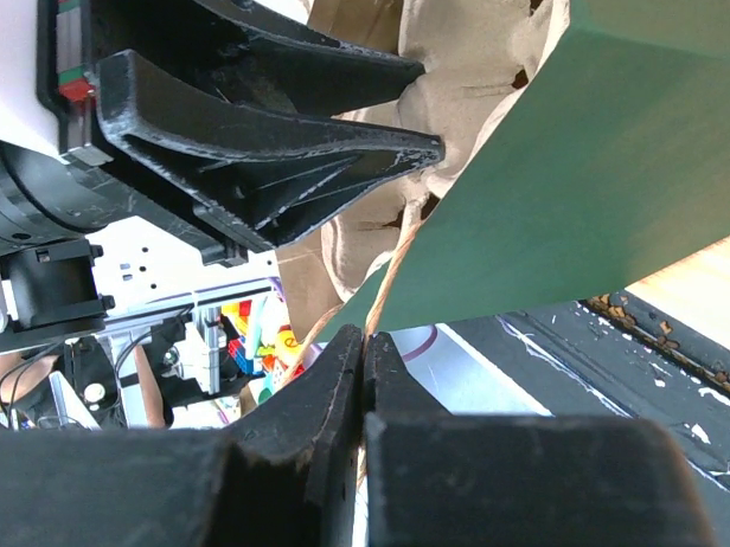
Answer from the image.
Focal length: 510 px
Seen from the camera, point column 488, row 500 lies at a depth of 0.031 meters.
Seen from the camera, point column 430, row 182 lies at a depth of 0.200 meters.
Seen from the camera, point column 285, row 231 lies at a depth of 0.210 meters.
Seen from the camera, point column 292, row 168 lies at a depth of 0.188 meters.
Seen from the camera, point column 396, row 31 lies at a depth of 0.235 meters.
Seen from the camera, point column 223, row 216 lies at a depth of 0.176 meters.
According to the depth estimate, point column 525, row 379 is 0.505 meters from the camera.
